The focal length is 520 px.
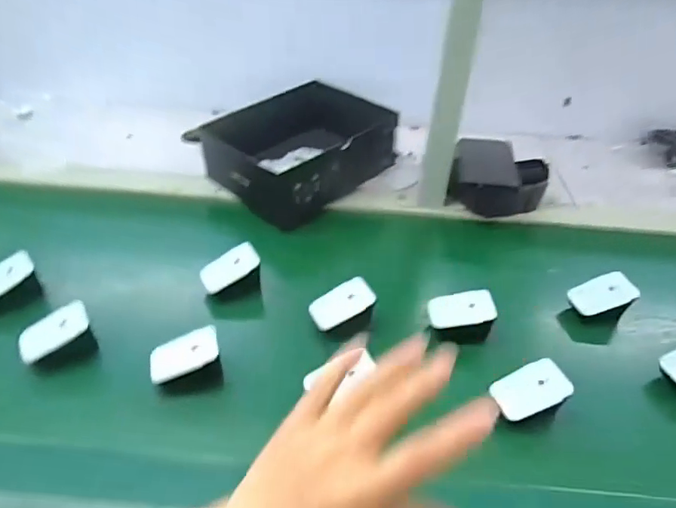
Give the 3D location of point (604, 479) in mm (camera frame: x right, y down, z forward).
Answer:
(259, 219, 507)

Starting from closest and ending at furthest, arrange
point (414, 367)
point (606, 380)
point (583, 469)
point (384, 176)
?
point (414, 367) → point (583, 469) → point (606, 380) → point (384, 176)

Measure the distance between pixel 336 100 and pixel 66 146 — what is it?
56.2cm

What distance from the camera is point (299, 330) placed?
2.394 ft

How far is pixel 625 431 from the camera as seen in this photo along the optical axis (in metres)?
0.542

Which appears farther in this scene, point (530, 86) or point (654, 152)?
point (530, 86)

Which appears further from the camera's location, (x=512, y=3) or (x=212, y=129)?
(x=512, y=3)

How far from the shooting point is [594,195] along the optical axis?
36.41 inches

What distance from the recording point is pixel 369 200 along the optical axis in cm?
77.6

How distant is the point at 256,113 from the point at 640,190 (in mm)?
653

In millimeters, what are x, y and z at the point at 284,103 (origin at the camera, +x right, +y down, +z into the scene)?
(-85, -238, 822)

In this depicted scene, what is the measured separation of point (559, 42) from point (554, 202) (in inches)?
28.60

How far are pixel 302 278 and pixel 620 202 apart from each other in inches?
22.20

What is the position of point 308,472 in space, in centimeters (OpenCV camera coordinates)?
(-1.5, 10.7, 25.2)

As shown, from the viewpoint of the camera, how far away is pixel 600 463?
52.1cm

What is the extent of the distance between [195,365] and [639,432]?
0.457m

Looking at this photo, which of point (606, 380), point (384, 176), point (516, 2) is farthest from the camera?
point (516, 2)

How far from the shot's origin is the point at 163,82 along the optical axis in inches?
46.88

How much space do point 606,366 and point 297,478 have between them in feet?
1.480

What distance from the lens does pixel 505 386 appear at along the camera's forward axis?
20.03 inches

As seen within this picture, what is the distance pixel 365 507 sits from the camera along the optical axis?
0.776 ft

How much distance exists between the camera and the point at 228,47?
1332 mm

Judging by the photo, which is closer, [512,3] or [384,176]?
[384,176]
